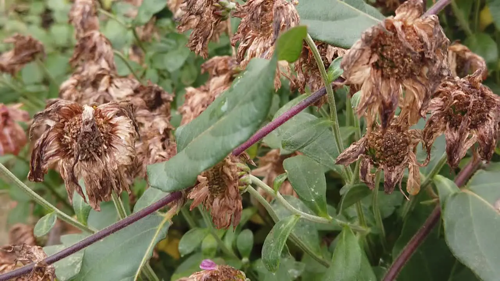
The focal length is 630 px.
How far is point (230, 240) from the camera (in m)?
0.332
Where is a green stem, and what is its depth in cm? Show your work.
Pixel: (330, 103)
Opposite edges: (308, 34), (350, 181)
Size in the image = sqrt((350 - 308)^2 + (181 - 34)^2) = 153 px
Real size: about 5.7 cm
Depth = focal length * real size / size in the image = 630 * 5.7 / 153 = 23.5 cm
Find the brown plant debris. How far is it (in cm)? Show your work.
Pixel: (87, 147)
Opposite edges: (31, 127), (136, 164)
Size in the image = sqrt((136 - 31)^2 + (164 - 127)^2) = 111 px
Real size: about 4.3 cm
Depth = focal length * real size / size in the image = 630 * 4.3 / 111 = 24.4 cm
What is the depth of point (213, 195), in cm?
22.7
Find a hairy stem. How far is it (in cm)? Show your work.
Pixel: (428, 225)
Opposite edges: (386, 280), (478, 158)
Size in the image = sqrt((478 - 386)^2 + (280 - 158)^2) = 153 px
Real size: about 6.8 cm
Depth = focal length * real size / size in the image = 630 * 6.8 / 153 = 28.0 cm
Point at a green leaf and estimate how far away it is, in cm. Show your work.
Pixel: (218, 128)
Opposite edges: (159, 188), (275, 60)
Size in the image = sqrt((275 - 159)^2 + (188 - 60)^2) = 173 px
Real size: about 5.3 cm
Depth = focal length * real size / size in the image = 630 * 5.3 / 173 = 19.3 cm
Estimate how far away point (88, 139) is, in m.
0.242
